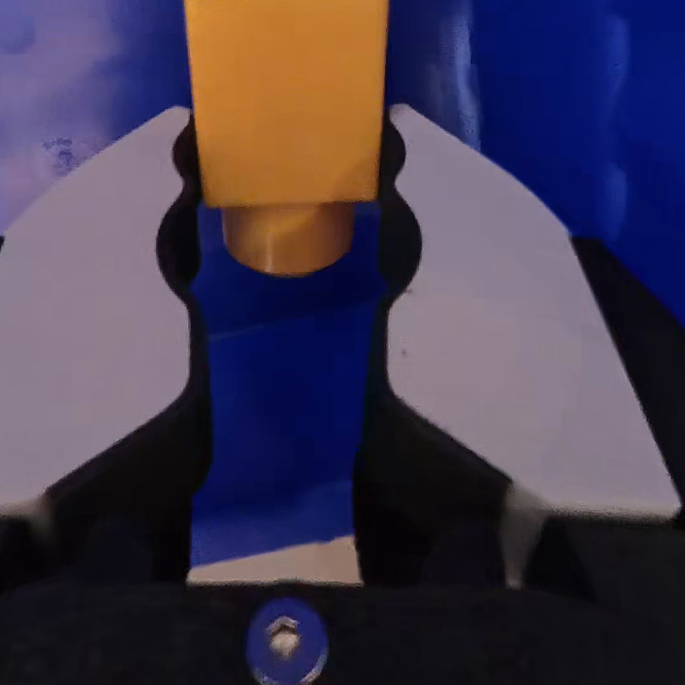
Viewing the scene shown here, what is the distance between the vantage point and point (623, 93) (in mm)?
93

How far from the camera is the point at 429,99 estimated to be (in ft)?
0.465

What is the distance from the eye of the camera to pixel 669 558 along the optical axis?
6.6 centimetres

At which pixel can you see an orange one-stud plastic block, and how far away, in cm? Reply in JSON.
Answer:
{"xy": [286, 82], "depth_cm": 10.3}

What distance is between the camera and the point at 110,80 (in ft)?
0.427

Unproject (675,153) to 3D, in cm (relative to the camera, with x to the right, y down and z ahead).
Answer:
(4.3, -2.5, 8.8)

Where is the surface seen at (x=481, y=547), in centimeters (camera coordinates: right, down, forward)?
(1.1, 1.5, 6.5)

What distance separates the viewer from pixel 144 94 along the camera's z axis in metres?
0.133

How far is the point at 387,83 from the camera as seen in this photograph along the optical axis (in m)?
0.138

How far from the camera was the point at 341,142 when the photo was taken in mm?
111

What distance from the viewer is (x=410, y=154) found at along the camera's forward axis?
106 mm
